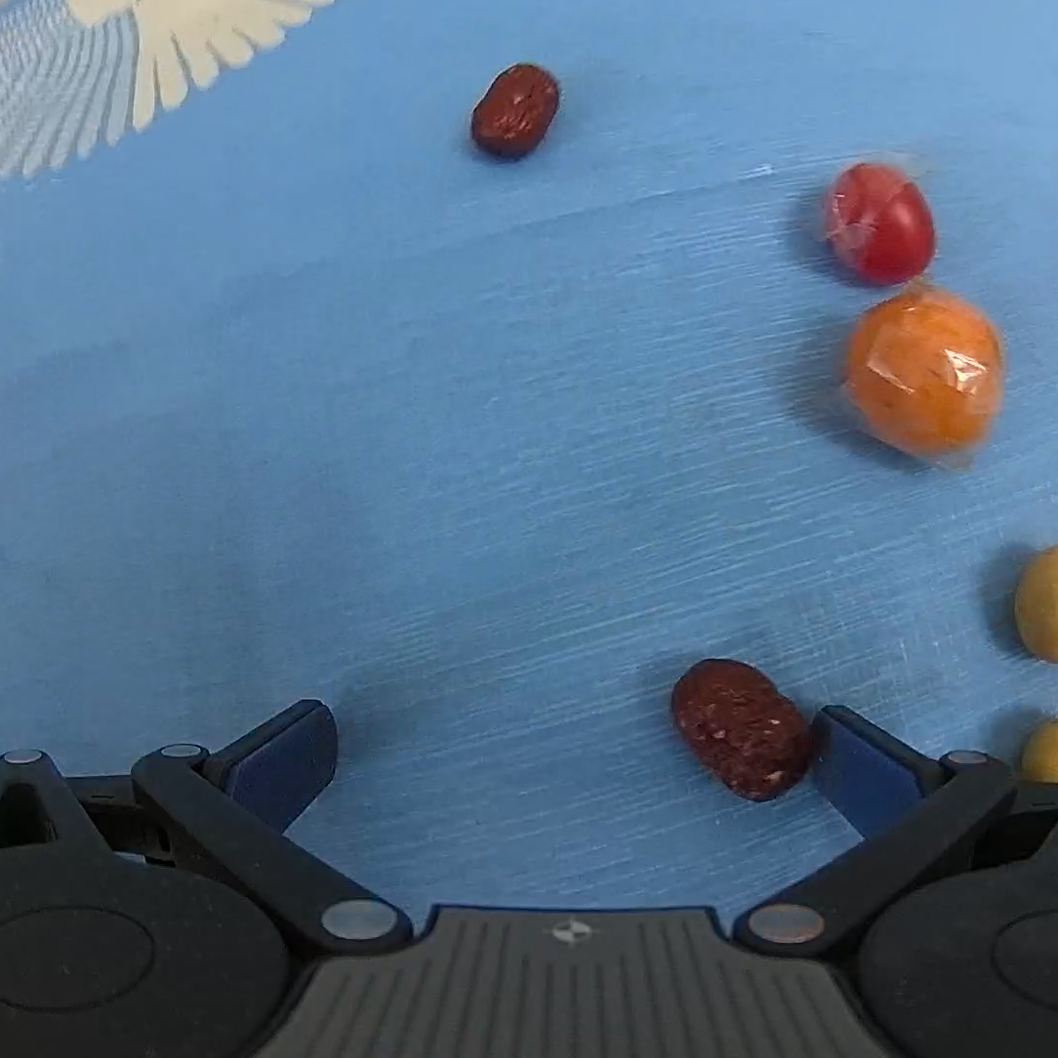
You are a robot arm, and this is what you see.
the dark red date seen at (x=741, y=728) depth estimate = 5.2 inches
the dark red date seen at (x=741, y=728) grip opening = 0.8 inches
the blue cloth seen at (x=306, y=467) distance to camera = 6.4 inches
